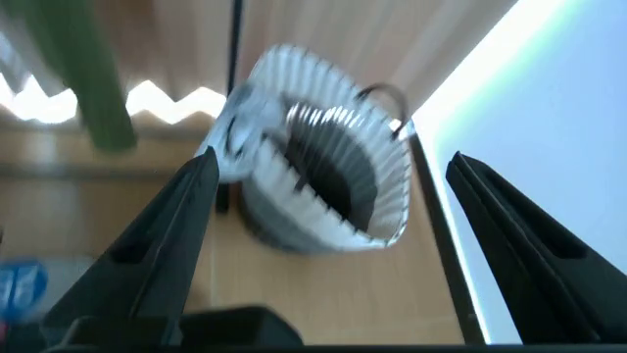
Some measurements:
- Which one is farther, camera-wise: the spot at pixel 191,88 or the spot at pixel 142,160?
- The spot at pixel 191,88
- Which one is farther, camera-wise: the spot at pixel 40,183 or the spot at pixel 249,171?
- The spot at pixel 40,183
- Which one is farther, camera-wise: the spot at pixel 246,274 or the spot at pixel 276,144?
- The spot at pixel 246,274
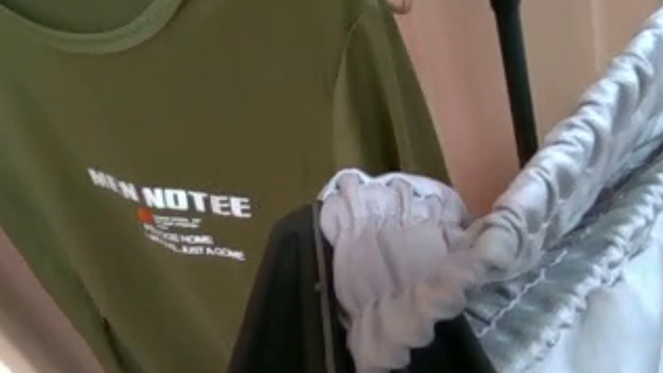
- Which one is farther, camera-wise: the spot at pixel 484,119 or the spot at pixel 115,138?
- The spot at pixel 484,119
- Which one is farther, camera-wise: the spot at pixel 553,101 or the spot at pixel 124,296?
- The spot at pixel 553,101
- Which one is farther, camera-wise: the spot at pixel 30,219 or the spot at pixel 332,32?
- The spot at pixel 30,219
